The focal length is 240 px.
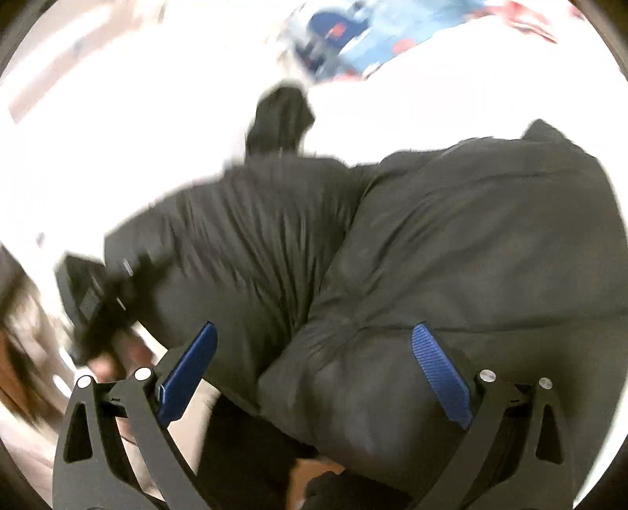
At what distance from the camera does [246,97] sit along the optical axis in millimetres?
1226

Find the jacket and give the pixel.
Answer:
(451,243)

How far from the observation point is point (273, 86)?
48.32 inches

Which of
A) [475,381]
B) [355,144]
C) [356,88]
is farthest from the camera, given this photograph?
[356,88]

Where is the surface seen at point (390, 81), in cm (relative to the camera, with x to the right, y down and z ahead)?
(27.1, -59.4, 63.2)

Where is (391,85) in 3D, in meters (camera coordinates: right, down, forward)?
(0.264, -0.554, 0.609)

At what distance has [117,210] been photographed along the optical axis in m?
0.82

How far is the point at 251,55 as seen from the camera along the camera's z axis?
3.474 ft

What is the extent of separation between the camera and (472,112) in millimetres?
299

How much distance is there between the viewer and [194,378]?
0.08 metres

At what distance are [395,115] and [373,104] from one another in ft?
0.58

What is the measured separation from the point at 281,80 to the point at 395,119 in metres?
1.06

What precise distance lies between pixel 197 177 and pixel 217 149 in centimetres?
19.9

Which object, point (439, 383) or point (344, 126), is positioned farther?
point (344, 126)

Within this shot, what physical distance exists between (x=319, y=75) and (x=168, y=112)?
2.724ft

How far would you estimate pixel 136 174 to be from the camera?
879 mm

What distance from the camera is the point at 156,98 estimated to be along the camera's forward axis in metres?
0.91
